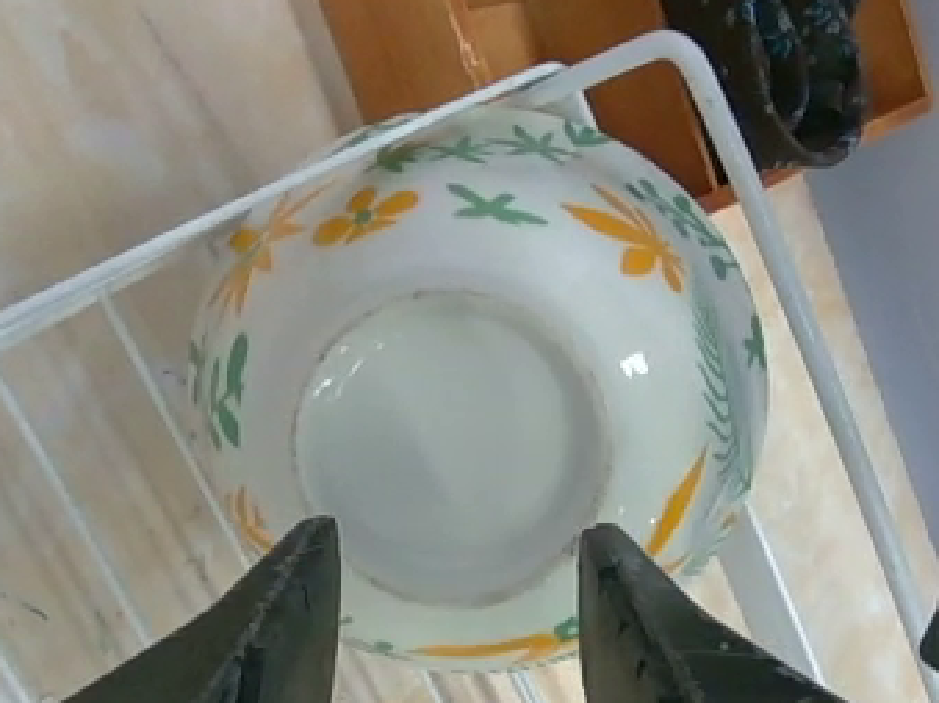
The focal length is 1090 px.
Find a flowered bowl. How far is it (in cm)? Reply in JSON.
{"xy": [475, 350], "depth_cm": 17.4}
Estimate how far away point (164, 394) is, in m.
0.27
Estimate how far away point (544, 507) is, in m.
0.18
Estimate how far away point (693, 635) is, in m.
0.10
